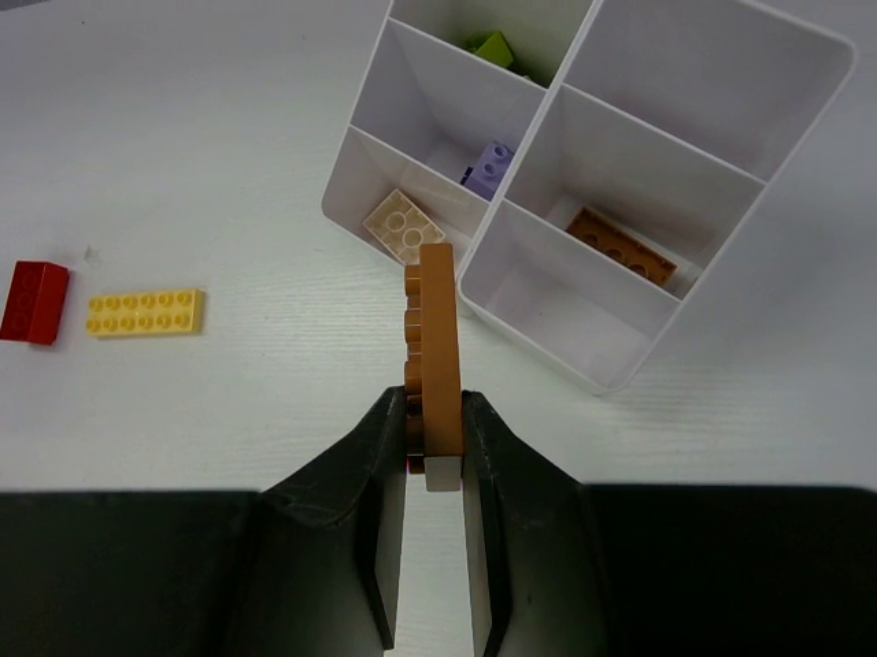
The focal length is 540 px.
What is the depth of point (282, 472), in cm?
35.2
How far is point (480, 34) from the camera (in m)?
0.310
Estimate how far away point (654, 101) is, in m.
0.277
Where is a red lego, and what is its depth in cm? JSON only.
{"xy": [37, 290], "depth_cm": 40.8}
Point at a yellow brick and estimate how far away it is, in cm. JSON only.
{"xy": [166, 311], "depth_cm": 39.0}
